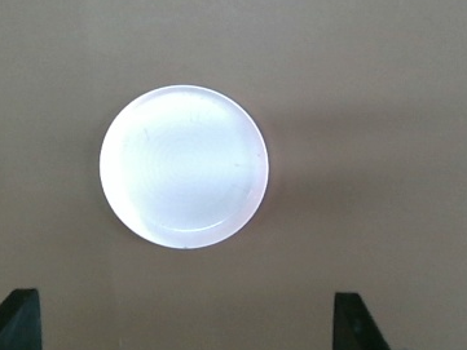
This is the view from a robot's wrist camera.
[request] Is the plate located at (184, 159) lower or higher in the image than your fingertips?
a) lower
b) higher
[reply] b
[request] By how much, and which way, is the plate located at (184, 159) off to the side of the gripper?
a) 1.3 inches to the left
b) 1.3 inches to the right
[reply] a
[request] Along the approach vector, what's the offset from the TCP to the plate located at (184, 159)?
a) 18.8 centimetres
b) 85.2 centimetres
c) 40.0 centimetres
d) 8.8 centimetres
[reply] c
